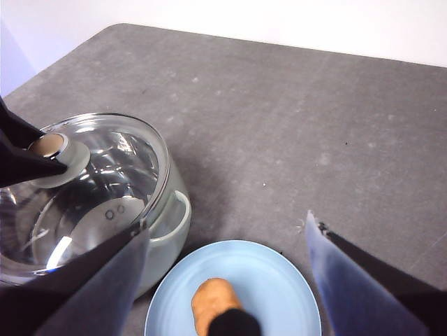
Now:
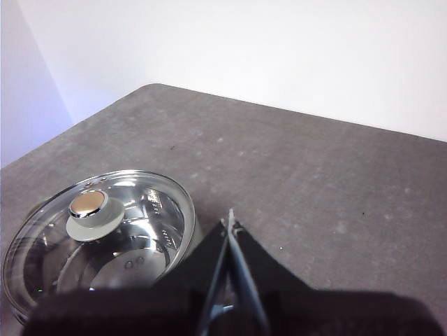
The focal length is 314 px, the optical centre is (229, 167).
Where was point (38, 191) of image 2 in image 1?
hidden
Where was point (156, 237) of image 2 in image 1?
[132, 184]
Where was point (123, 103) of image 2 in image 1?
[86, 47]
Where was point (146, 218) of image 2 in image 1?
[119, 166]
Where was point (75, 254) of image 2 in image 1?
[48, 207]
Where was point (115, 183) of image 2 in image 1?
[79, 129]
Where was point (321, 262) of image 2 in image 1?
[305, 194]
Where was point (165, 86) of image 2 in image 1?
[131, 26]
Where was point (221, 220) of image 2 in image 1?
[201, 162]
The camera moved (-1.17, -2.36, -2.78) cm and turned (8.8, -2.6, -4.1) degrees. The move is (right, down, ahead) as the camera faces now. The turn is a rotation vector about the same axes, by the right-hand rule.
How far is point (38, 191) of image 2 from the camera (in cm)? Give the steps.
Match in image 1: hidden, so can't triangulate
Depth by eye ≈ 70.1 cm
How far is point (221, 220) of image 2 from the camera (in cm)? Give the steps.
Match in image 1: (201, 162)
Lens distortion: small
With the camera's turn undone = (201, 162) rotated by (-8.8, 2.6, 4.1) degrees = (214, 209)
Shift in y = 209 − 220 = -11 px
Pixels from centre = 209 − 167 = 42 px
Depth = (focal length × move down − pixels from centre × move ahead) ÷ shift = (314 × (-2.36) − 42 × (-2.78)) ÷ (-11) = (-741.04 − (-116.76)) ÷ (-11) = -624.28 ÷ (-11) = 56.8 cm
